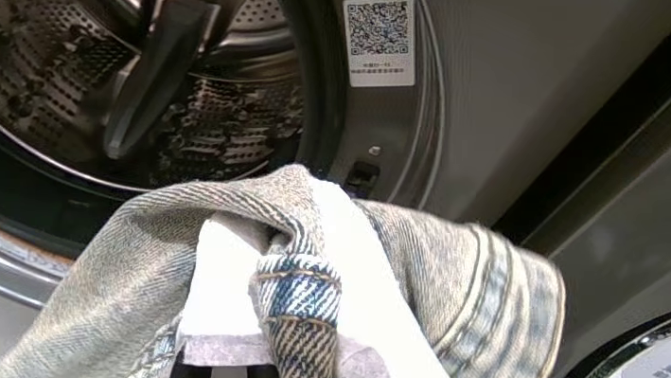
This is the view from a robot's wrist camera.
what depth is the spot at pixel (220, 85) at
approx. 0.980 m
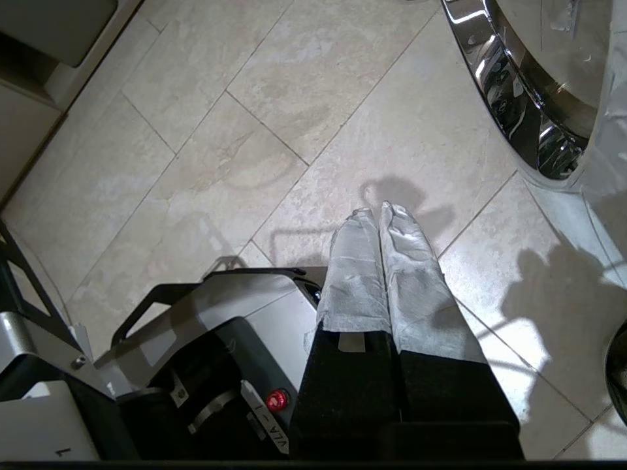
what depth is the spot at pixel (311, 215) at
approx. 0.905 m
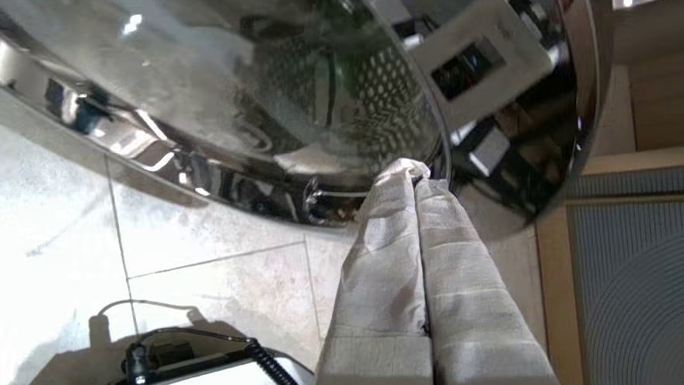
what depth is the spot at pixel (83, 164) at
approx. 0.869 m
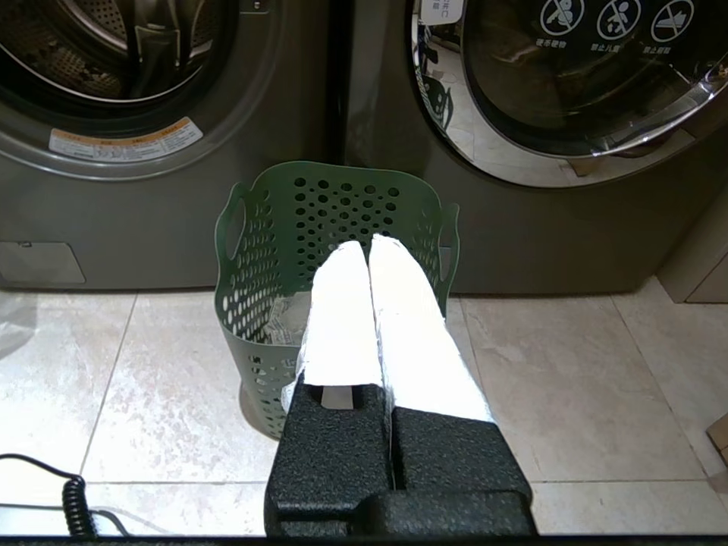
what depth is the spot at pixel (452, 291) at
approx. 1.081 m
